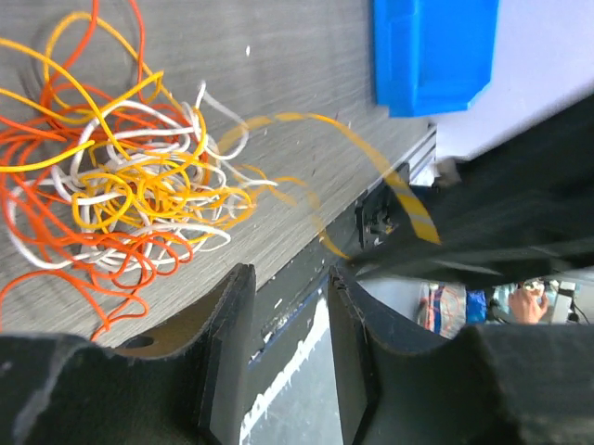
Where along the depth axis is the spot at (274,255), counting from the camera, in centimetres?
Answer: 33.6 cm.
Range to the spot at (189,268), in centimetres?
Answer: 25.2 cm.
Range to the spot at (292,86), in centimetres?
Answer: 32.1 cm.
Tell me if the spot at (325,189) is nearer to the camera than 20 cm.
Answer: No.
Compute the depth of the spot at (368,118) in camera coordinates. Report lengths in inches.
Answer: 18.4 in.
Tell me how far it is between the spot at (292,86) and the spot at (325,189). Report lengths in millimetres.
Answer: 120 mm.
